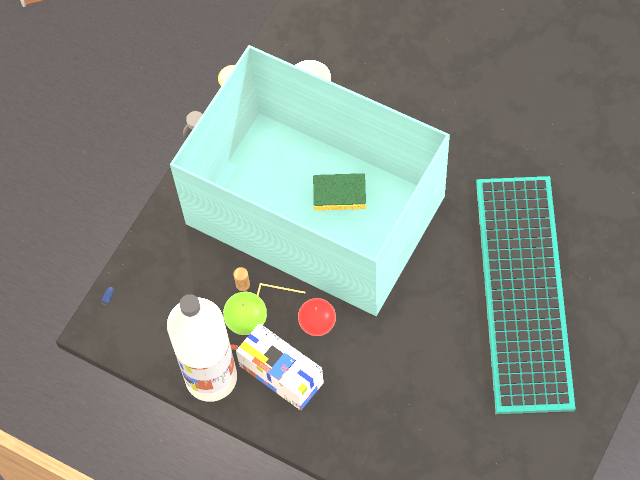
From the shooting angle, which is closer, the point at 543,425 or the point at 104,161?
the point at 543,425

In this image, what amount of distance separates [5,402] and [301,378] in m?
1.272

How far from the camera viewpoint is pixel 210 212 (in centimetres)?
251.3

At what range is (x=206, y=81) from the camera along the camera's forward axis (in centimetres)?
382.0

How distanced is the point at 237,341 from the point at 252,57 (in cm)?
48.6

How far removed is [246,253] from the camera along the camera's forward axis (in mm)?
2592

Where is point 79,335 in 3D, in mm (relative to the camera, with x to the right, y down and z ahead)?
(-411, 163, 2536)

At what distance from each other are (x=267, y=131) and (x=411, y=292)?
16.13 inches

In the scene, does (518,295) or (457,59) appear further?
(457,59)

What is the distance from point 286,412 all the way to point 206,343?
264 mm

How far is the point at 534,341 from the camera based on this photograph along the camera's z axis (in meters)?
2.481

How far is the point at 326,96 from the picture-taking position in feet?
8.282

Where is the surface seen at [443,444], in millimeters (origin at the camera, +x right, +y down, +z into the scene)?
(202, 335, 2427)

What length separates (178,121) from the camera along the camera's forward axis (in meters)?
3.771

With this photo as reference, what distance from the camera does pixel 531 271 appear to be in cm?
253.7

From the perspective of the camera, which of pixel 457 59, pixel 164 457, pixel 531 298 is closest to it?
pixel 531 298

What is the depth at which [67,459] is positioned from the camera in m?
3.392
